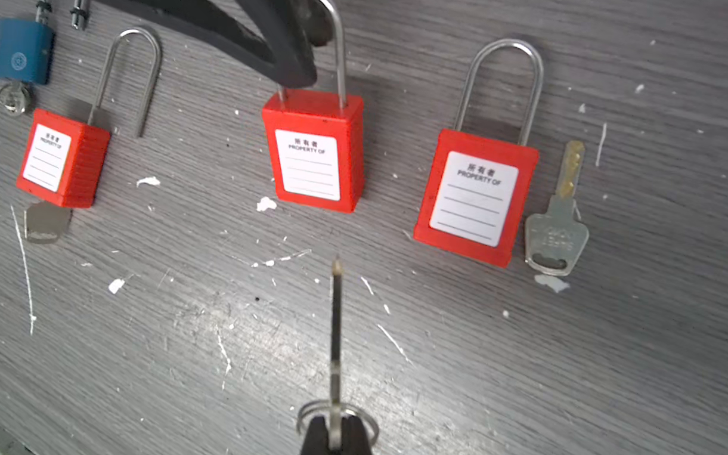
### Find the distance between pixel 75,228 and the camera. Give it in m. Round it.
around 0.23 m

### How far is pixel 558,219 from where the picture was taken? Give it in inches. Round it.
around 7 in

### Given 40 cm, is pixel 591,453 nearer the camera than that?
yes

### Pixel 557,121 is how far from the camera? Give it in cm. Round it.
around 17 cm

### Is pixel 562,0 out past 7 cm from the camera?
yes

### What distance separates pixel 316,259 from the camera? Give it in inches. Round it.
around 8 in

